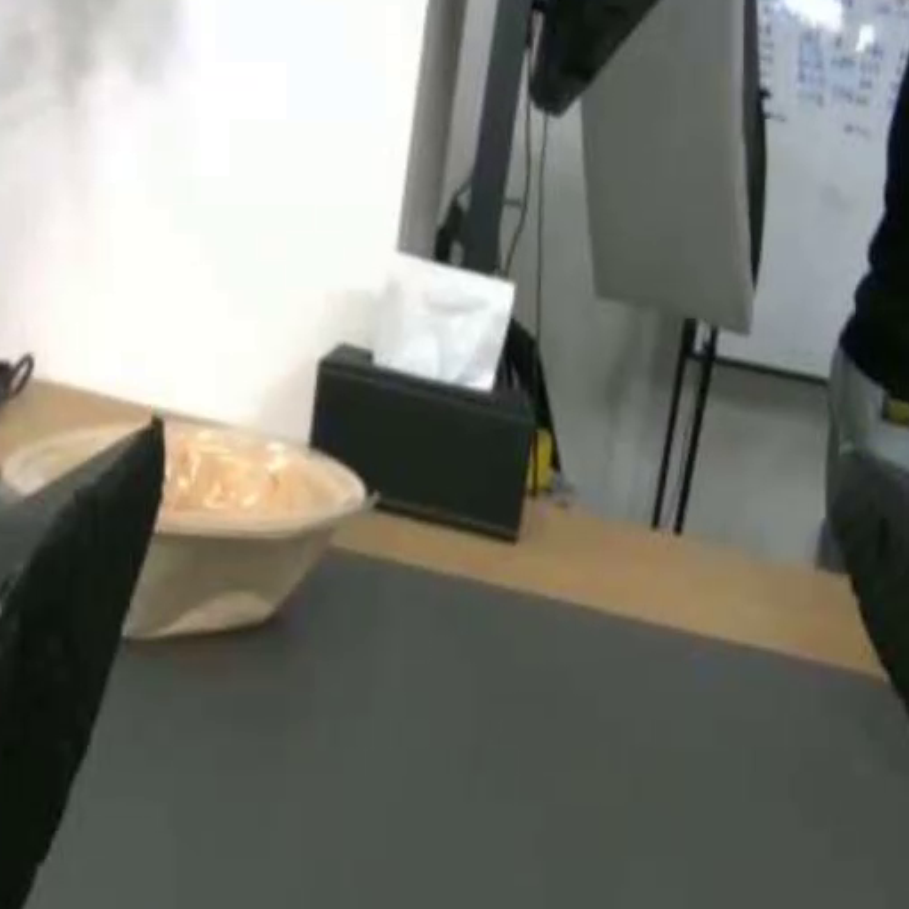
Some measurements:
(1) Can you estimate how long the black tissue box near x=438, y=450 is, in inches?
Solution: 7.6
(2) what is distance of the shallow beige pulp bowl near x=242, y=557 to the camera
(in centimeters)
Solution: 46.9
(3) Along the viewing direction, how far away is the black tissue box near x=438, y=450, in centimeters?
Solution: 76.8
